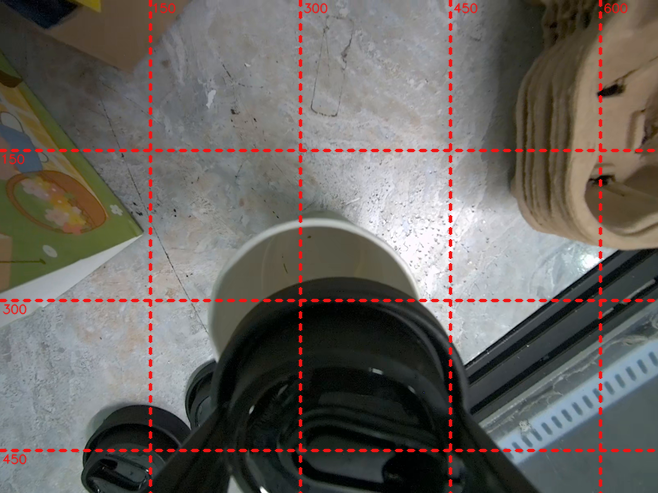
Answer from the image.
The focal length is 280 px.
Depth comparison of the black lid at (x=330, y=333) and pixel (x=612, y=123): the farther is pixel (x=612, y=123).
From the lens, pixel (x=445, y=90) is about 0.189 metres away.
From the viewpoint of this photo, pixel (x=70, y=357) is 0.239 metres away.
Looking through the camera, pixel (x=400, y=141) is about 0.197 metres away.
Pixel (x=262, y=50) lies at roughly 0.183 metres from the camera.
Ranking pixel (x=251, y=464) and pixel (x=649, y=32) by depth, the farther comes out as pixel (x=649, y=32).
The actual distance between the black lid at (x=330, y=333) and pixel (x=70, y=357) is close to 0.282 metres.
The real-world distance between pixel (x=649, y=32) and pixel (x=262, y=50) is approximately 0.195 metres.
